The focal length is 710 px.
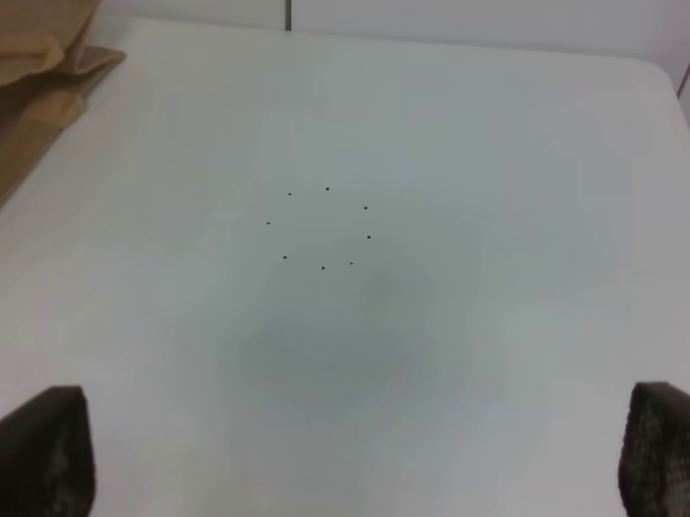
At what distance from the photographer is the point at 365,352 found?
1.500ft

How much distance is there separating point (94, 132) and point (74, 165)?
0.043 meters

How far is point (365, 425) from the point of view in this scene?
422 millimetres

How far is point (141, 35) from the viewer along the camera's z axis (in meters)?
0.688

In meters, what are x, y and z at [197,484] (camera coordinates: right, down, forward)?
(-0.081, 0.125, 0.393)

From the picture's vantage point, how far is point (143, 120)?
603 mm

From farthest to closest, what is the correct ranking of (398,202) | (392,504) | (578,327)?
(398,202) → (578,327) → (392,504)

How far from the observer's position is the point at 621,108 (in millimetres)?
643

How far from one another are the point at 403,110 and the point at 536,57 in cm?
16.1

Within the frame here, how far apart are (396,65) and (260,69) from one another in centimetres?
12.9

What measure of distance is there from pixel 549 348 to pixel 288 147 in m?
0.265

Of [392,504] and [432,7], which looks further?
[432,7]

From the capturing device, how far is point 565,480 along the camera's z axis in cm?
40.6

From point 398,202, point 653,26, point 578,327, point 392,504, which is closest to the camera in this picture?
point 392,504

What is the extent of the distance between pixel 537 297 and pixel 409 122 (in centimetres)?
20.5

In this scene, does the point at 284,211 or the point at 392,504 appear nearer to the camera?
the point at 392,504

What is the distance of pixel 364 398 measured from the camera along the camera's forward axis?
1.425ft

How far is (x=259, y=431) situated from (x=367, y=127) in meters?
0.297

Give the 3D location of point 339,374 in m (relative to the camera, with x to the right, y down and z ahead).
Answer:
(-0.003, 0.073, 0.445)

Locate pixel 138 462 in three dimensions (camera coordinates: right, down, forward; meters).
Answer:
(-0.116, 0.114, 0.399)

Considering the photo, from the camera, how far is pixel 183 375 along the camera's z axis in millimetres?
439

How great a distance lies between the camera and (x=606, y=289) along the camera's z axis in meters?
0.502

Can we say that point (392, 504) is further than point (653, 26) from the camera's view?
No
